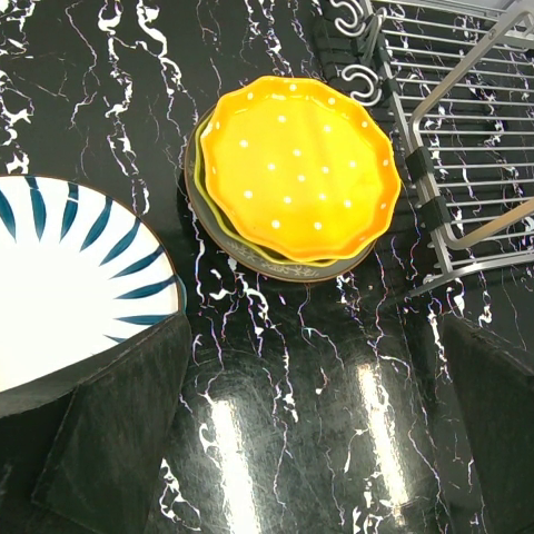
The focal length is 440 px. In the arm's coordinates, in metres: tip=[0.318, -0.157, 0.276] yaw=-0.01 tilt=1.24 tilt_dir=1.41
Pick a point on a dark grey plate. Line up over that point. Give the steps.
Dark grey plate: pixel (290, 273)
Going straight down, the gripper lands at: (201, 385)
Error right in the image ≈ 0.066 m
Error up in the image ≈ 0.104 m
Image right, in the arm's axes = (cos(yaw), sin(yaw)) = (cos(-0.01), sin(-0.01)) = (1.000, -0.010)
Image up, in the arm's axes = (-sin(yaw), cos(yaw)) = (0.010, 1.000)
Move = error right · image right + error up · image up = 0.066 · (1.000, -0.010) + 0.104 · (0.010, 1.000) = (0.067, 0.103) m
Target = tip + move = (0.318, -0.157) + (0.067, 0.103) = (0.385, -0.054) m
Length of the move = √(0.067² + 0.103²) = 0.123 m
Lined up to begin with (within 0.02 m)? 0.123 ≥ 0.02, so no
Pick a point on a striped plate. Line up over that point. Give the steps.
Striped plate: pixel (70, 275)
Going straight down, the gripper lands at: (201, 385)
Error right in the image ≈ -0.112 m
Error up in the image ≈ 0.073 m
Image right, in the arm's axes = (cos(yaw), sin(yaw)) = (cos(-0.01), sin(-0.01)) = (1.000, -0.010)
Image up, in the arm's axes = (-sin(yaw), cos(yaw)) = (0.010, 1.000)
Move = error right · image right + error up · image up = -0.112 · (1.000, -0.010) + 0.073 · (0.010, 1.000) = (-0.111, 0.074) m
Target = tip + move = (0.318, -0.157) + (-0.111, 0.074) = (0.207, -0.083) m
Length of the move = √((-0.111)² + 0.074²) = 0.133 m
Lined up to begin with (within 0.02 m)? 0.133 ≥ 0.02, so no
